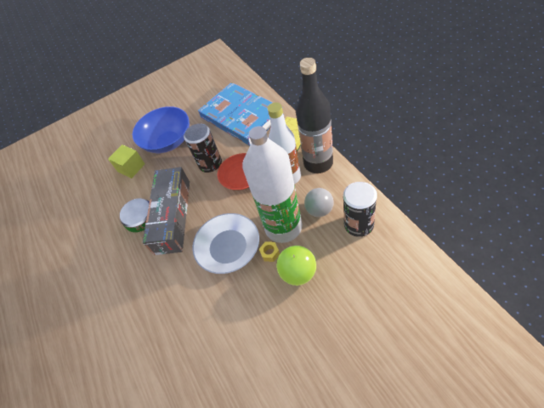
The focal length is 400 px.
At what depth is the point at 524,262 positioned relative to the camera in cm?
153.2

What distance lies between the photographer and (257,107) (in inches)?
44.57

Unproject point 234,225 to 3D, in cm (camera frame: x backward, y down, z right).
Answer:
(-94.5, 5.1, -8.9)

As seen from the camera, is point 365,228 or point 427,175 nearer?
point 365,228

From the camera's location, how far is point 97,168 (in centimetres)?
114.1

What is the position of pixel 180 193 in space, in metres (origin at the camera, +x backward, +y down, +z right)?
(-0.973, -0.026, -0.222)

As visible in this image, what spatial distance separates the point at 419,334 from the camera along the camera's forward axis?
0.750 m

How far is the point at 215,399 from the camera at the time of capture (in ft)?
2.447

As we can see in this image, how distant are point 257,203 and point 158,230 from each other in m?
0.259

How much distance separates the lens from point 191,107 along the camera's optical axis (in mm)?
1223

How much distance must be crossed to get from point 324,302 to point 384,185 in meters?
1.132

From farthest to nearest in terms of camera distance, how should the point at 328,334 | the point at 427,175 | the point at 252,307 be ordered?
the point at 427,175, the point at 252,307, the point at 328,334

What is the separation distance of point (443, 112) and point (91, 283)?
5.918 feet

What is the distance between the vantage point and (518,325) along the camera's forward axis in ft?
2.396

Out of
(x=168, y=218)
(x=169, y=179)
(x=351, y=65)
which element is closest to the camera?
(x=168, y=218)

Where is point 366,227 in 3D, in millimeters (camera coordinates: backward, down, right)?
(-850, 50, 201)

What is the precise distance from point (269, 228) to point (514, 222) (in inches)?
49.35

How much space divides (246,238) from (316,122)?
303 millimetres

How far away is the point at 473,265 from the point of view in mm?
1557

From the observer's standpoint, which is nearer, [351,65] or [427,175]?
[427,175]

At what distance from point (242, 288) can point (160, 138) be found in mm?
548

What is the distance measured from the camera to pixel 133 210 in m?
0.987

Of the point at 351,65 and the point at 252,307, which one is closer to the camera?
the point at 252,307
